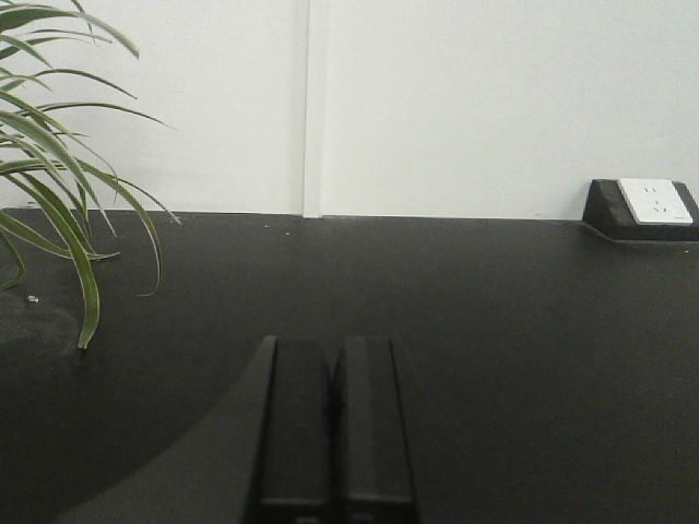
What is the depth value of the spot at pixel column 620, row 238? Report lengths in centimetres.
78.5 cm

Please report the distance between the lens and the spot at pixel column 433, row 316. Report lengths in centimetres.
53.3 cm

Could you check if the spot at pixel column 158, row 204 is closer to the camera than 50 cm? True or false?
False

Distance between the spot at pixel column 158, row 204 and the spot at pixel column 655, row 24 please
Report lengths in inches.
29.1 in

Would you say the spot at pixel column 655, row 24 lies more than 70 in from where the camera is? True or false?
False

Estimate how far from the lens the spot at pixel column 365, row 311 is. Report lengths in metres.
0.534 m

